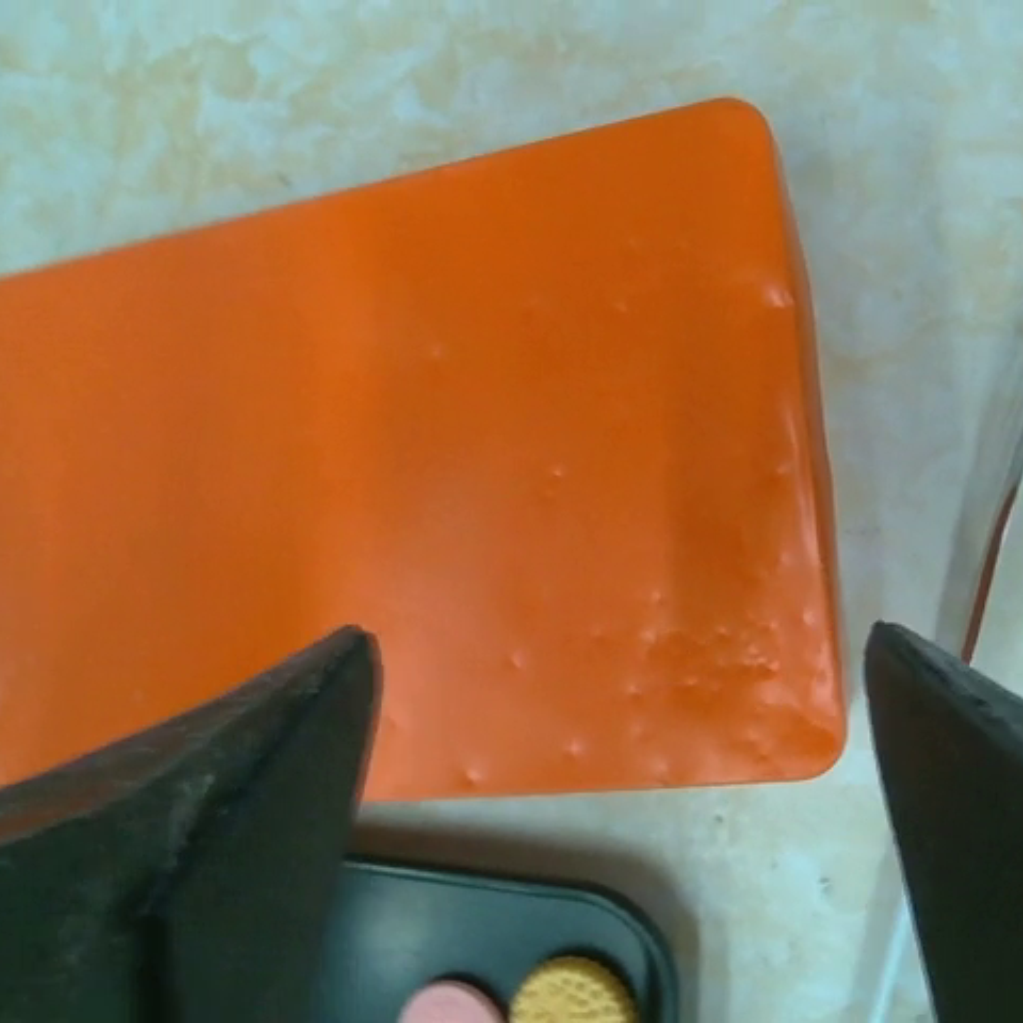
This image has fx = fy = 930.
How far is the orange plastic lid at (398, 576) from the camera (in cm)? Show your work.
Actual size: about 19.5 cm
Edge pixels: (364, 188), (418, 795)
Apparent size = sqrt((418 - 364)^2 + (795 - 188)^2) = 609 px
Depth = focal length * actual size / apparent size = 930 * 19.5 / 609 = 29.8 cm
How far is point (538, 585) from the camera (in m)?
0.28
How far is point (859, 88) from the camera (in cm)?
33.2
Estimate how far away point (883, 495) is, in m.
0.33
